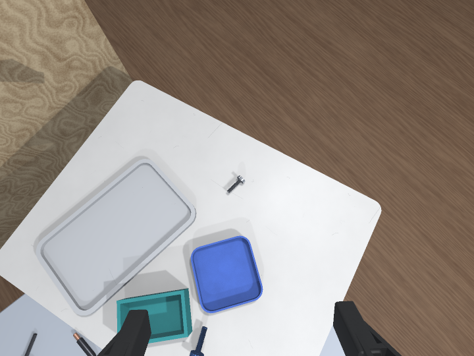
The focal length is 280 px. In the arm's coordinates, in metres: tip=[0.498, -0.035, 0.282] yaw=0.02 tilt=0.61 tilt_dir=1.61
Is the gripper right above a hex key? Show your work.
Hex key: at (31, 345)
Spot straight below the gripper: (242, 281)
Gap right in the image ≈ -0.302 m
Gap up in the image ≈ -0.073 m
Image right, in the arm's axes = (cos(yaw), sin(yaw)) = (cos(0.02), sin(0.02)) = (1.000, 0.020)
Image up, in the arm's axes = (-sin(yaw), cos(yaw)) = (-0.020, 1.000)
Move = gap right · image right + gap up · image up = -0.302 · (1.000, 0.020) + (-0.073) · (-0.020, 1.000) = (-0.301, -0.079) m
Target = tip + move = (0.498, -0.035) + (-0.301, -0.079) = (0.197, -0.114) m
Length of the move = √((-0.301)² + (-0.079)²) = 0.311 m
Lined up (within 0.02 m)? 0.311 ≥ 0.02, so no
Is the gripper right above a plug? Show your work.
Plug: at (84, 345)
Spot straight below the gripper: (242, 281)
Gap right in the image ≈ -0.224 m
Gap up in the image ≈ -0.077 m
Image right, in the arm's axes = (cos(yaw), sin(yaw)) = (cos(0.02), sin(0.02)) = (1.000, 0.020)
Image up, in the arm's axes = (-sin(yaw), cos(yaw)) = (-0.020, 1.000)
Move = gap right · image right + gap up · image up = -0.224 · (1.000, 0.020) + (-0.077) · (-0.020, 1.000) = (-0.222, -0.081) m
Target = tip + move = (0.498, -0.035) + (-0.222, -0.081) = (0.276, -0.116) m
Length of the move = √((-0.222)² + (-0.081)²) = 0.236 m
Lined up (within 0.02 m)? 0.236 ≥ 0.02, so no
